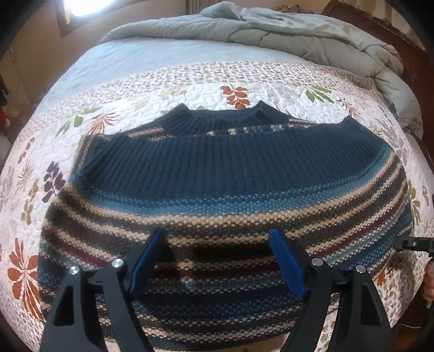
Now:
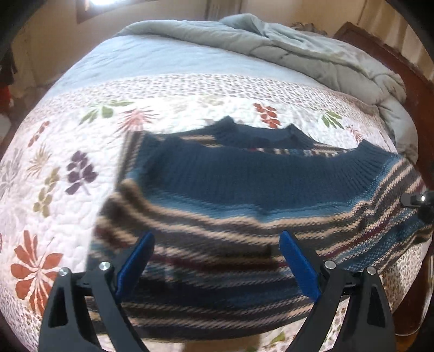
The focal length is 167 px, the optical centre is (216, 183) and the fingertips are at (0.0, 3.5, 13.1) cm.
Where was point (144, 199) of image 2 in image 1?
[83, 201]
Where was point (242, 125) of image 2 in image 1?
[200, 110]
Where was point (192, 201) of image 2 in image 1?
[125, 200]
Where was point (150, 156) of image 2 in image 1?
[93, 158]
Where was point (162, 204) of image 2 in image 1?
[101, 205]
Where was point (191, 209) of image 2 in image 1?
[121, 208]
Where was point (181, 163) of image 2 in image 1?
[122, 161]
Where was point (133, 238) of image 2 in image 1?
[73, 239]
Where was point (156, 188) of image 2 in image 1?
[96, 189]
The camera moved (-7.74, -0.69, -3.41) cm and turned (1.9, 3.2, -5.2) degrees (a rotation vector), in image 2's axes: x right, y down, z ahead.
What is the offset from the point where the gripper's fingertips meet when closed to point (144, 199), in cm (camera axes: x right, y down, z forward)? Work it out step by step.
Match in image 1: (83, 201)
Lens distortion: too large to triangulate
Depth ≈ 16.6 cm
Right of the camera ≈ -7.7 cm
Down from the camera ≈ 1.7 cm
From the fingertips = (right, down, depth) - fingertips = (-7.7, 1.7, 16.6) - (0.0, 3.5, 13.1) = (-7.7, -1.8, 3.5) cm
Between the fingers? no
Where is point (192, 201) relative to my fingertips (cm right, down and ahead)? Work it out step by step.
Match in image 1: (125, 200)
Lens distortion: too large to triangulate
Depth ≈ 17.9 cm
Right of the camera = (x - centre x) · depth / focal length = (192 - 216) · 17.9 / 167 = -2.6 cm
Down from the camera = (y - centre y) · depth / focal length = (201 - 183) · 17.9 / 167 = 1.9 cm
From the fingertips = (right, down, depth) - fingertips = (-2.6, 1.9, 17.9) - (0.0, 3.5, 13.1) = (-2.6, -1.6, 4.8) cm
Between the fingers? no
